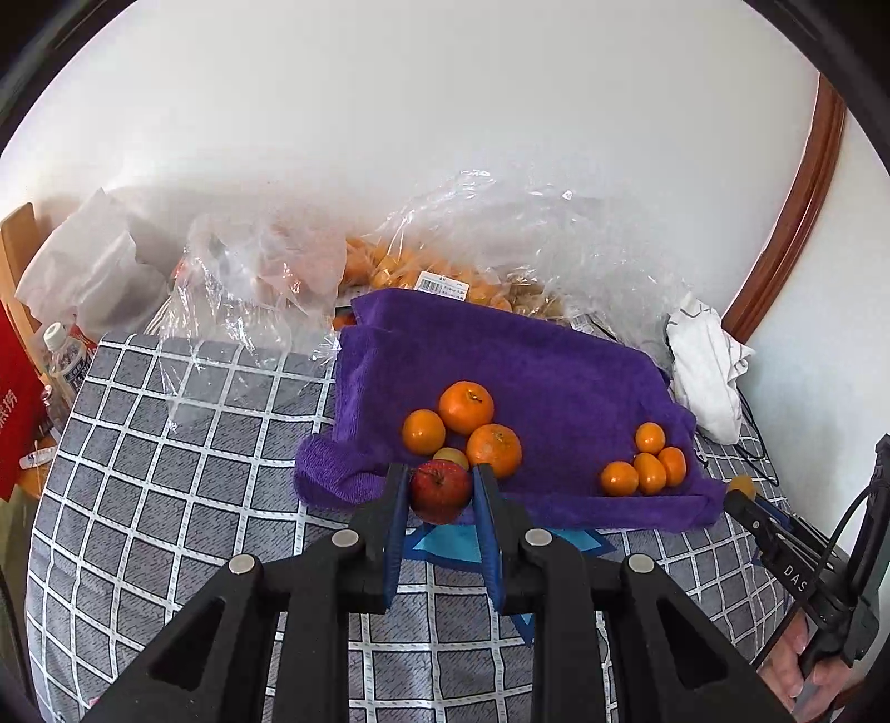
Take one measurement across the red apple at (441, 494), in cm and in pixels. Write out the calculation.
Real size ≈ 2.3 cm
Opposite edges: (441, 457), (441, 524)
Size in the image = 524 - 457 = 67 px
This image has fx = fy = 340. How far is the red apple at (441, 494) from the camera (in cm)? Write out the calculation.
Distance from the camera = focal length * real size / size in the image = 340 * 2.3 / 67 = 11.7 cm
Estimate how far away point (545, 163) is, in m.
0.360
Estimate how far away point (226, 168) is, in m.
0.322
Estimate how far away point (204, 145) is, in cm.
29.0
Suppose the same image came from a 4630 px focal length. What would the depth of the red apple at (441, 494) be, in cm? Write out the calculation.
Distance from the camera = focal length * real size / size in the image = 4630 * 2.3 / 67 = 158.9 cm
